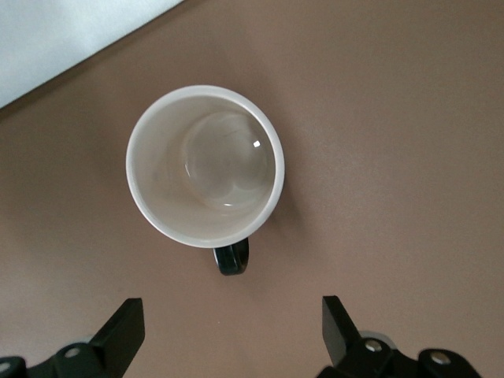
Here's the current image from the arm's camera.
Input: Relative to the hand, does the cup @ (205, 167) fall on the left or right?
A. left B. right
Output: A
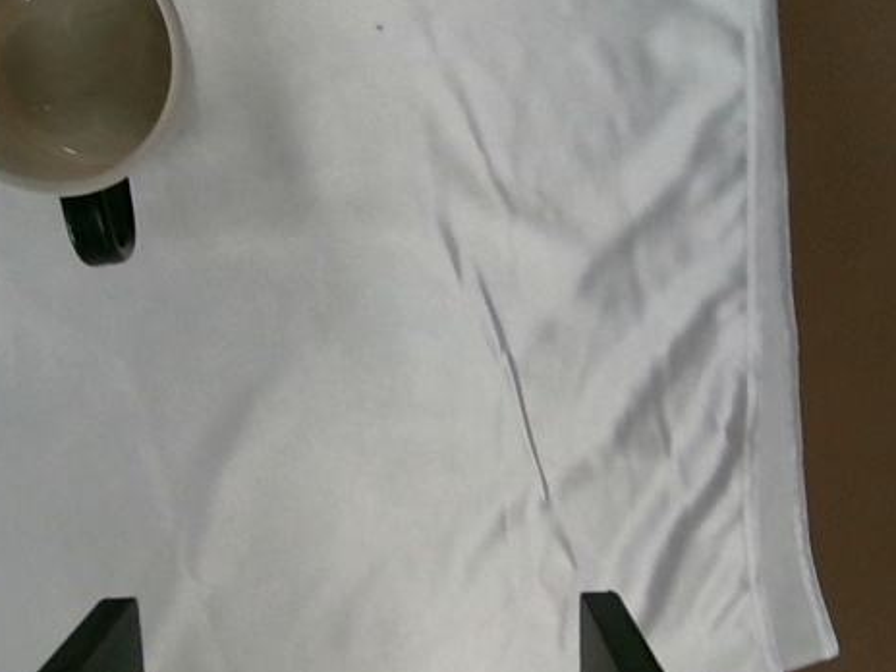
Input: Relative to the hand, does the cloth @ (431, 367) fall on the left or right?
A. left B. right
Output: B
